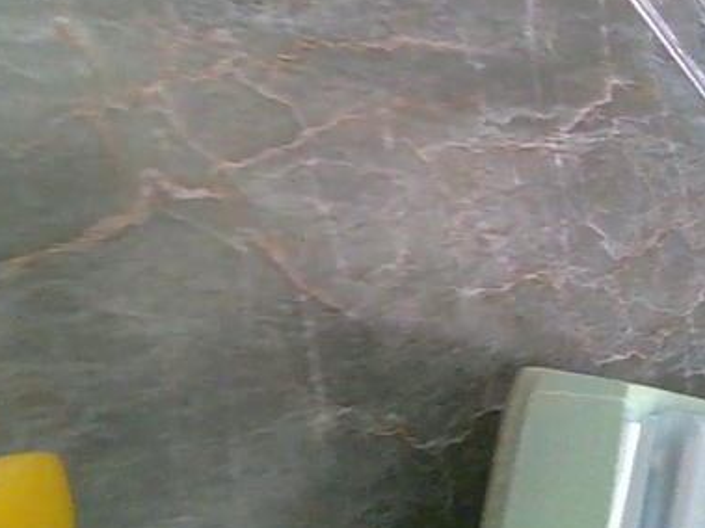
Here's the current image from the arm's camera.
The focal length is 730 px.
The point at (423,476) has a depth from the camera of 6.0 in.
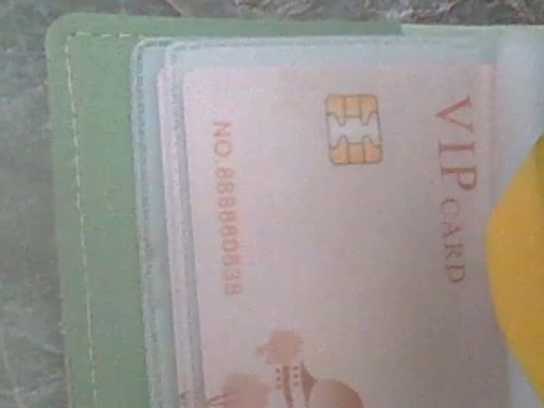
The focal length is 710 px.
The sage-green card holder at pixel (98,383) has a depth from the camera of 4.2 in.
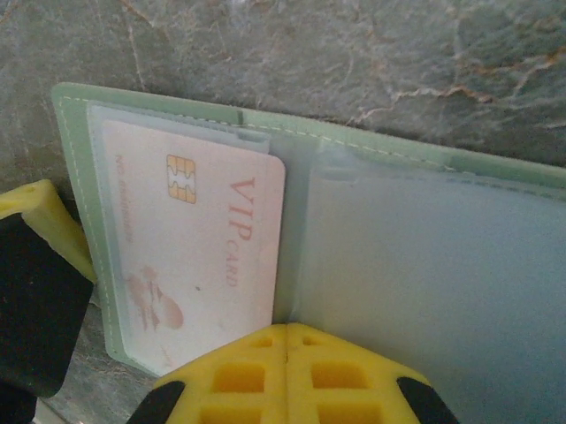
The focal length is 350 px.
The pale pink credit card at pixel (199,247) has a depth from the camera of 3.9 in.
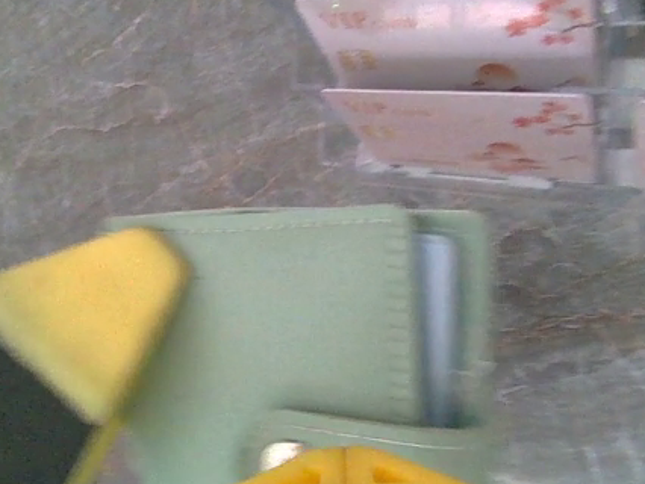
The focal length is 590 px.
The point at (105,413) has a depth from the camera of 4.4 in.
